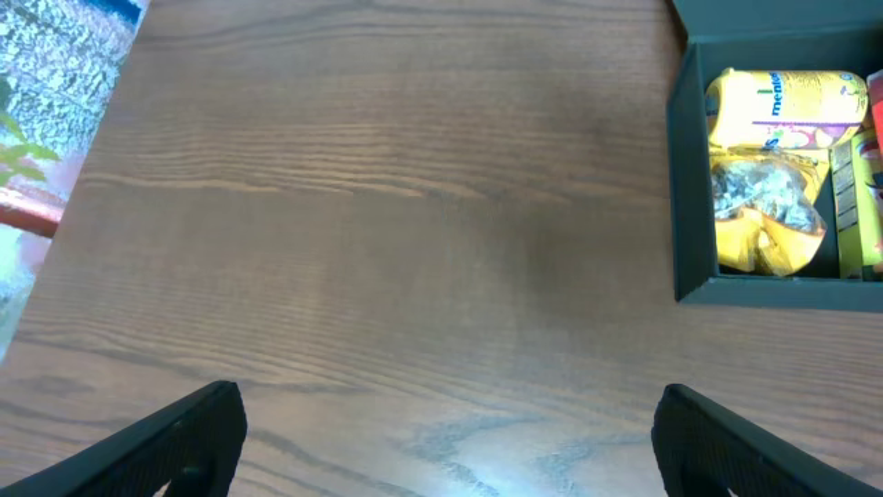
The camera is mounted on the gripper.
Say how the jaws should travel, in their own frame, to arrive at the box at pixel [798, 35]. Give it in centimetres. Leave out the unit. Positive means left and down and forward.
-24.8, -7.0, 27.6
